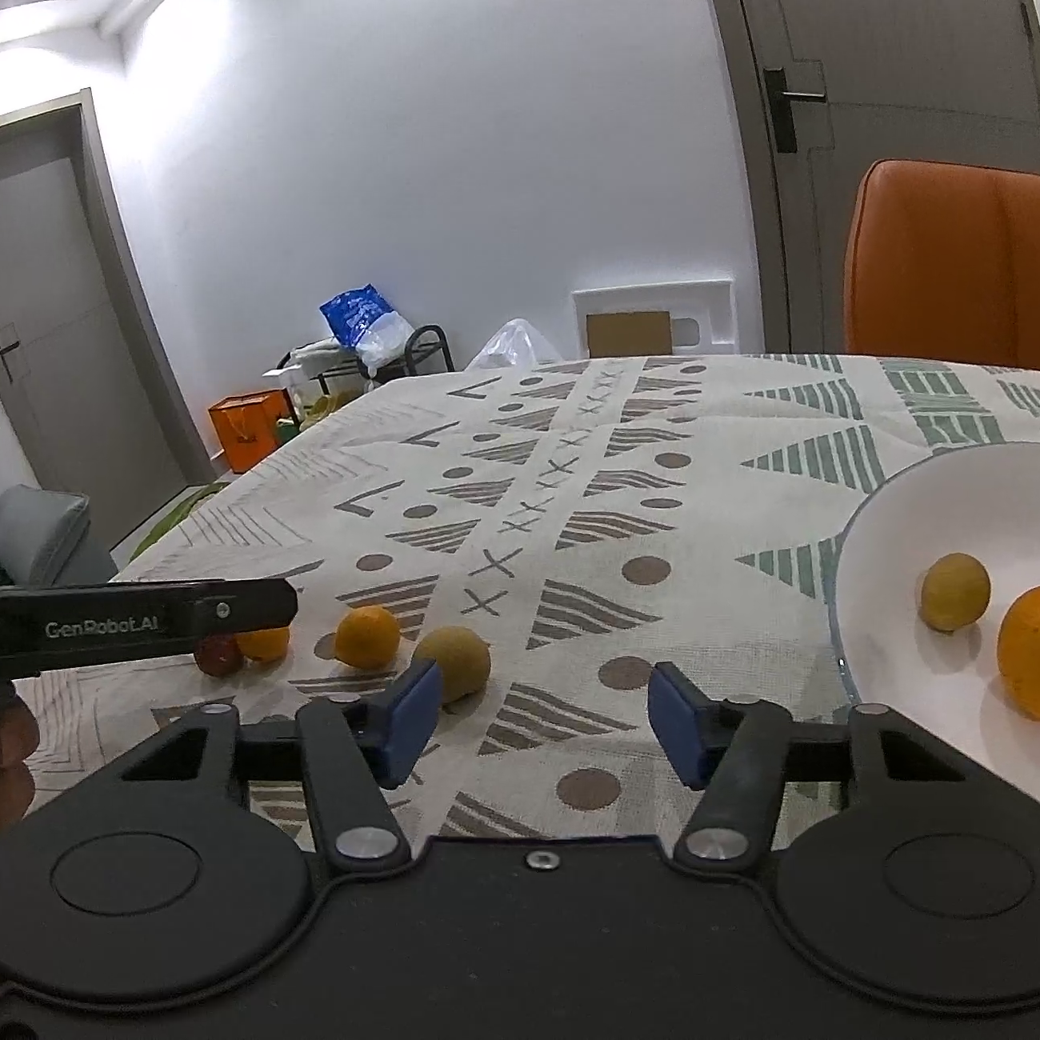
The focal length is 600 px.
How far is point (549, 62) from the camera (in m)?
1.253
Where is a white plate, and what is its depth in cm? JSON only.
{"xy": [999, 503], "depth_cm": 18.3}
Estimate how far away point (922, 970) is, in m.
0.033
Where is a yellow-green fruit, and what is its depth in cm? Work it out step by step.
Position in the image: (462, 655)
Opposite edges: (433, 630), (477, 690)
Size in pixels = sqrt((477 - 433)**2 + (690 - 630)**2) = 74 px
Actual size ~ 2.5 cm
Depth = focal length * actual size / size in pixels = 600 * 2.5 / 74 = 20.3 cm
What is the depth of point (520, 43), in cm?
123.8
